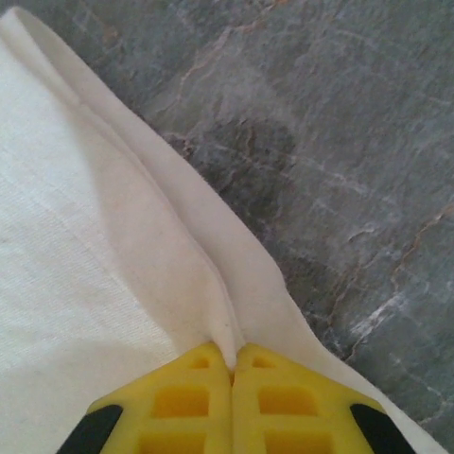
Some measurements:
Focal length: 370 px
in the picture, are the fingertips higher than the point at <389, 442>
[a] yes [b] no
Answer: a
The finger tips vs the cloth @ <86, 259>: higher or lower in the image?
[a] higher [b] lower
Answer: b
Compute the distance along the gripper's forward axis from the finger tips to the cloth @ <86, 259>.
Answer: 8 millimeters.
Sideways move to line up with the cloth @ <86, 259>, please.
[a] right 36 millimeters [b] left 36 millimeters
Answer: b
